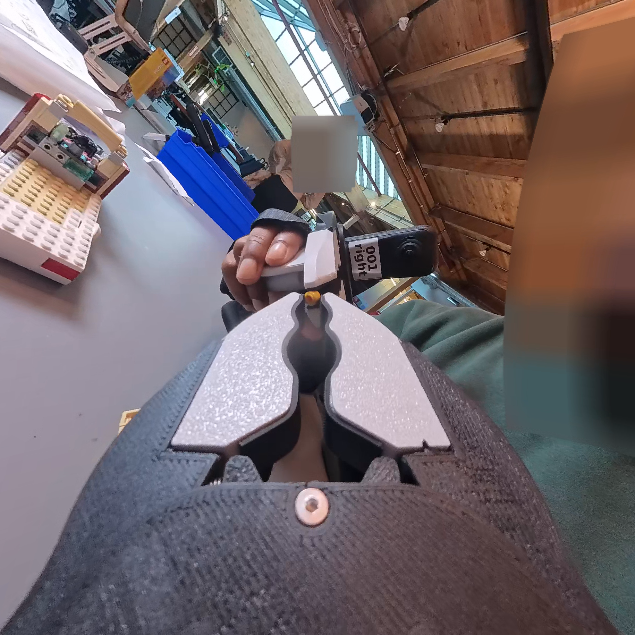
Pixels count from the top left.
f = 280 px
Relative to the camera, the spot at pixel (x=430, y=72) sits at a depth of 347.2 cm.
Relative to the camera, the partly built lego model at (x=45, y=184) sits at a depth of 19.6 cm.
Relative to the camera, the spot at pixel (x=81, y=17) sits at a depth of 278.9 cm.
